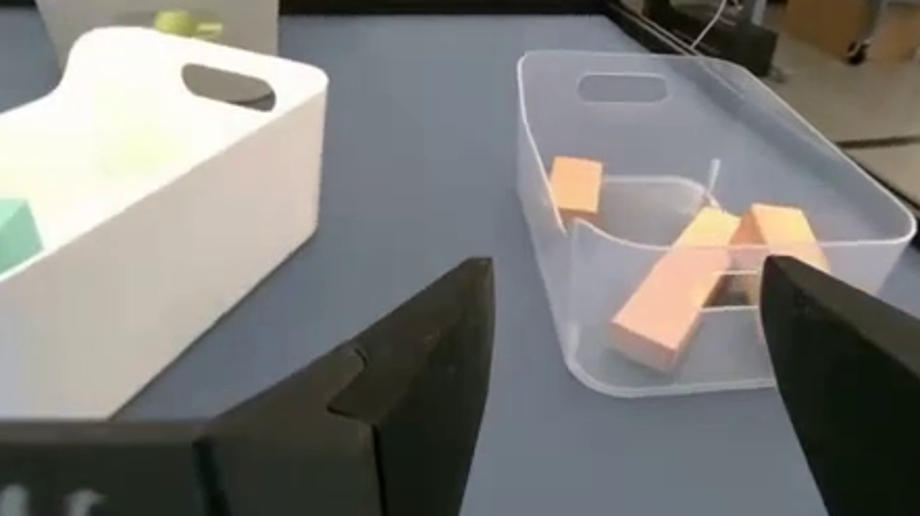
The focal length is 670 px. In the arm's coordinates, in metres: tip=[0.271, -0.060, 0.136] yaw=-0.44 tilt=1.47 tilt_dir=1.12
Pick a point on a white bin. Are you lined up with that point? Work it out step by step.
White bin: at (115, 152)
Where the gripper would land if it went straight down: below the picture
Offset right in the picture ~ -0.237 m
Offset up in the picture ~ 0.226 m
Picture right, in the arm's axes = (cos(yaw), sin(yaw)) = (cos(-0.44), sin(-0.44)) = (0.905, -0.426)
Picture up, in the arm's axes = (-sin(yaw), cos(yaw)) = (0.426, 0.905)
Move = offset right * picture right + offset up * picture up = -0.237 * (0.905, -0.426) + 0.226 * (0.426, 0.905) = (-0.118, 0.305) m
New position = tip + move = (0.271, -0.060) + (-0.118, 0.305) = (0.153, 0.245) m
Distance to move = sqrt((-0.118)**2 + 0.305**2) = 0.327 m
Lined up (within 0.02 m)? 0.327 >= 0.02, so no
